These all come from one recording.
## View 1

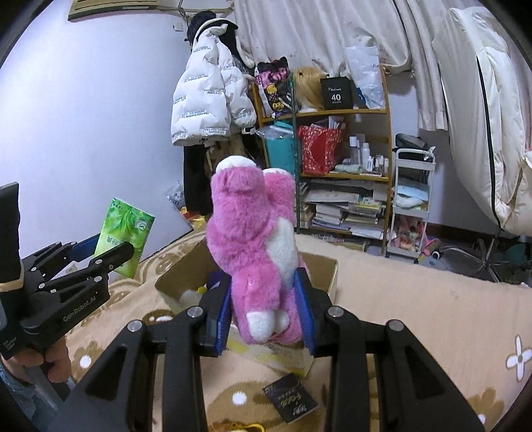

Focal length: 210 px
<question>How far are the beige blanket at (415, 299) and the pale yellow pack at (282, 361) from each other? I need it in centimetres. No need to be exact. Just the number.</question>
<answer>27</answer>
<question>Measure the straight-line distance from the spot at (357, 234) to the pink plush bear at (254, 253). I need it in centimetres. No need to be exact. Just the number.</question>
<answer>107</answer>
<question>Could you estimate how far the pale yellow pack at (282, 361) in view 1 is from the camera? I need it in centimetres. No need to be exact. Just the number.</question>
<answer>20</answer>
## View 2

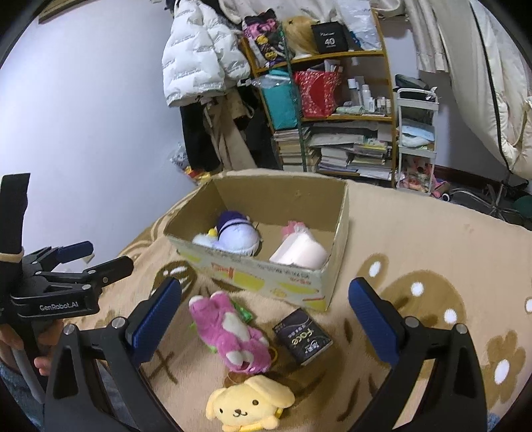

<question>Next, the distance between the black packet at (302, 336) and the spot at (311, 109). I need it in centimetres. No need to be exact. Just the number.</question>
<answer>100</answer>
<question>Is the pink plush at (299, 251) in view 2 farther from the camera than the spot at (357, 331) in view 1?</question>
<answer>yes</answer>
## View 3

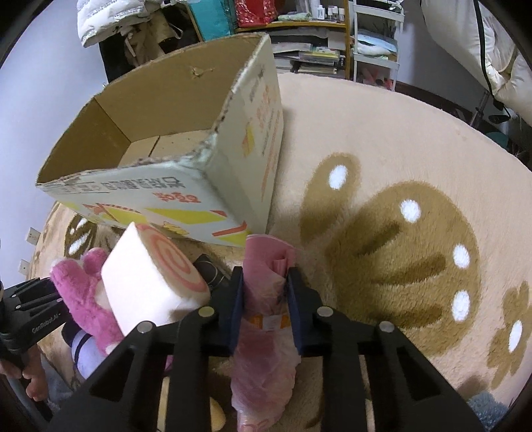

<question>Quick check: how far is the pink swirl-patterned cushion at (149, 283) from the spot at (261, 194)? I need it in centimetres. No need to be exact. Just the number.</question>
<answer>9</answer>
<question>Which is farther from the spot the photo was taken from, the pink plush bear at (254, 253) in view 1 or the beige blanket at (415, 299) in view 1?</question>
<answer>beige blanket</answer>
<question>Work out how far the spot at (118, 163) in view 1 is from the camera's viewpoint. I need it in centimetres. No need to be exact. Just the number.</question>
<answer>97</answer>
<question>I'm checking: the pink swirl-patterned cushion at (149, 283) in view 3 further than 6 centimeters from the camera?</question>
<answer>yes</answer>
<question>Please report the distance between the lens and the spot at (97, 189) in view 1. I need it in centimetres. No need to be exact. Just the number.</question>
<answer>90</answer>
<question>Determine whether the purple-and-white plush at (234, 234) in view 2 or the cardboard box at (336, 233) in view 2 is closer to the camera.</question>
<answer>cardboard box</answer>
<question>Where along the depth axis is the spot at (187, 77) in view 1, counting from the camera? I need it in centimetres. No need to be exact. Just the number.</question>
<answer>80</answer>
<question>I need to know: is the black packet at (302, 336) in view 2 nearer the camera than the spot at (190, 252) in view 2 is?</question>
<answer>yes</answer>
